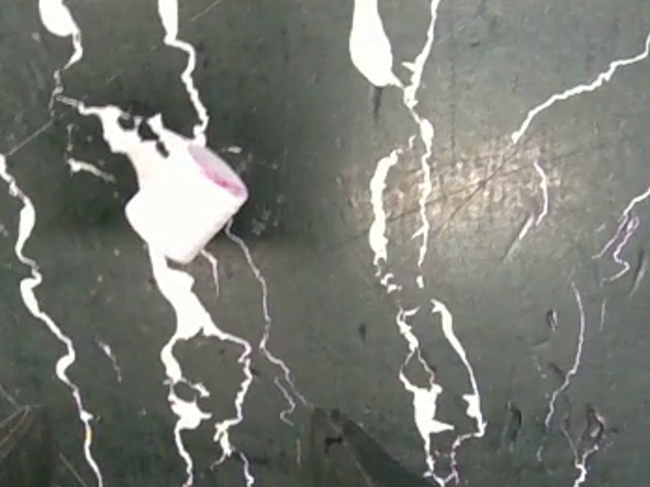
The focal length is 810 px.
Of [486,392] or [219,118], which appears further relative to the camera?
[486,392]

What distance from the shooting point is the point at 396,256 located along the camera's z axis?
20.6 centimetres

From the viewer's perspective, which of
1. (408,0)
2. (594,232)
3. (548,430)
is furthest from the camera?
(548,430)

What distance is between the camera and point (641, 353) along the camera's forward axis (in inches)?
8.70

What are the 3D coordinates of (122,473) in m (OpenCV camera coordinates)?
(-0.059, 0.067, 0.225)

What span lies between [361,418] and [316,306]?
3.7cm

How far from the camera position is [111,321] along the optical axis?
0.21 metres

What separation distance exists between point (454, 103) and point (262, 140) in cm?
4.5

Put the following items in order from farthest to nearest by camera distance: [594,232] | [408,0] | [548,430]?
1. [548,430]
2. [594,232]
3. [408,0]

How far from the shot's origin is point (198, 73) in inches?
7.36

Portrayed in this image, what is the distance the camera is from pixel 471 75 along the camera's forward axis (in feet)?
0.63

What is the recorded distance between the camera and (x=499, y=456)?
0.23 metres

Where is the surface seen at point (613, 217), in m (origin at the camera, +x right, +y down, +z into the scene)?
(0.069, -0.006, 0.207)

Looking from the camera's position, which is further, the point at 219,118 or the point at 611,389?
the point at 611,389

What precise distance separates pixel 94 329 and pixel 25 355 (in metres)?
0.02

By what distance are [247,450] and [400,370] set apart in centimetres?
4.9

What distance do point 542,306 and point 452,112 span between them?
0.06m

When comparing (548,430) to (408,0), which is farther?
(548,430)

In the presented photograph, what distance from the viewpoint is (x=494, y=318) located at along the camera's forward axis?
0.704 ft

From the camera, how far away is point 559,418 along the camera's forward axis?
0.23 meters

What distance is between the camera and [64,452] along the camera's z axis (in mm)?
222

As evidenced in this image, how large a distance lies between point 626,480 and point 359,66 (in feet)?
0.46

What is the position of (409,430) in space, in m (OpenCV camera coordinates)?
(0.023, 0.052, 0.226)
